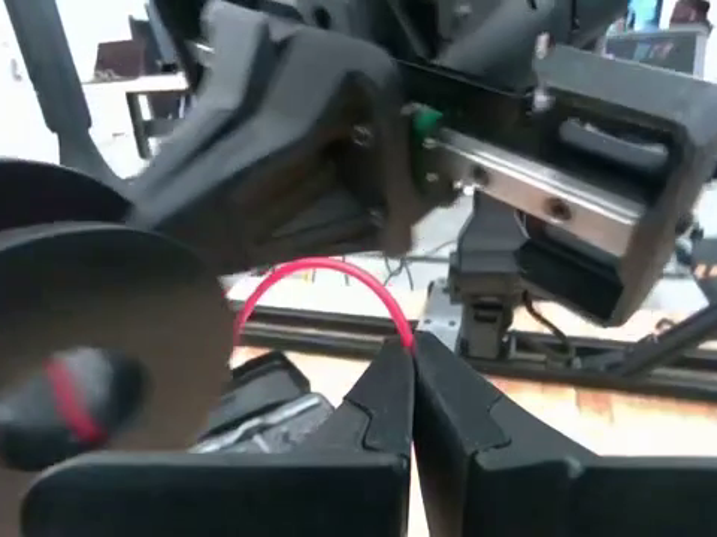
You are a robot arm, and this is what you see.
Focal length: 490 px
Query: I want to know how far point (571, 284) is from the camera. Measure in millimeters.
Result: About 123 mm.
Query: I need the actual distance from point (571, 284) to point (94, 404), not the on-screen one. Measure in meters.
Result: About 0.110 m.
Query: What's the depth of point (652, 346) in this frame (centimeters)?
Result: About 46.8 cm.
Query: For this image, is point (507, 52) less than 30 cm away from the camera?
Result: Yes.
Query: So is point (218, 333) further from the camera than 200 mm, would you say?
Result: No.
